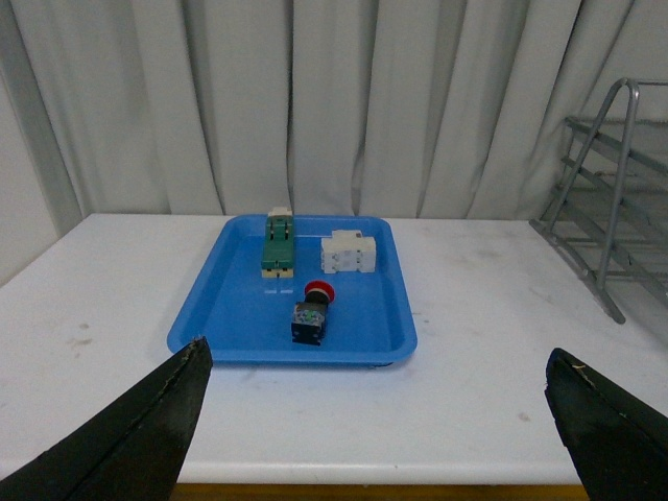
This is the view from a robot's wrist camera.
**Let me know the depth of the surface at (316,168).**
Close to 26.6 in.

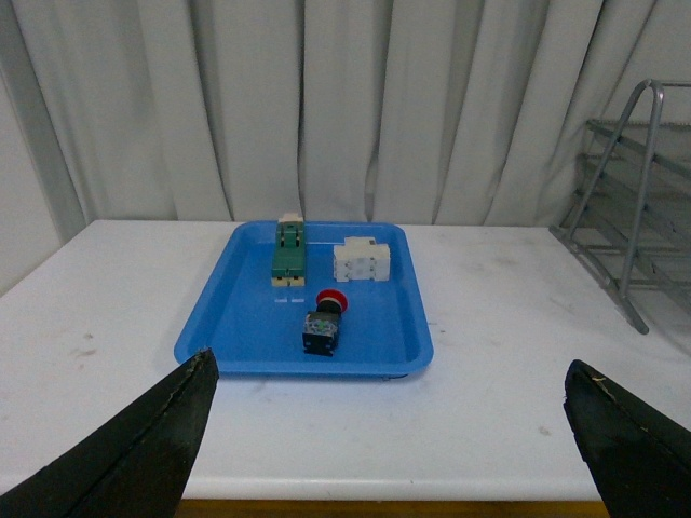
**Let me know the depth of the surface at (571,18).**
Close to 21.7 in.

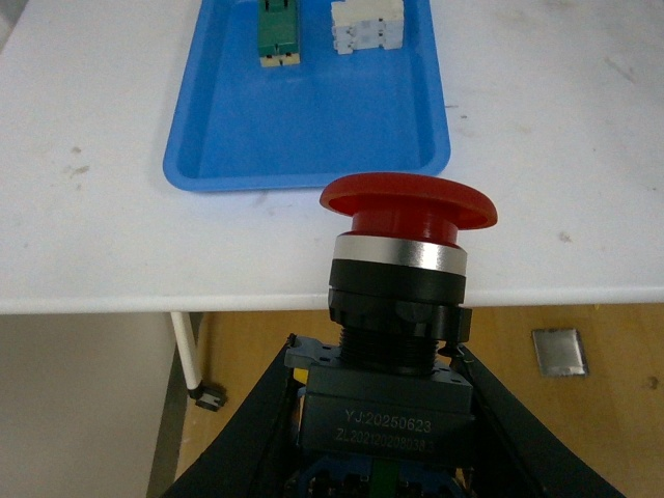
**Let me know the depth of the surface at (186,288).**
Close to 14.4 in.

